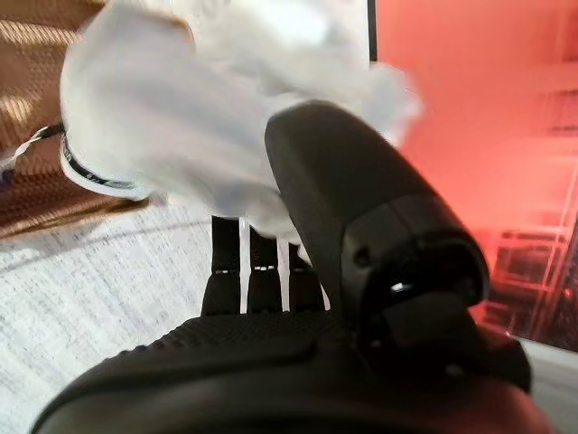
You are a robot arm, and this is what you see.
In camera coordinates, the surface at (23, 419) has a depth of fifty-three centimetres.
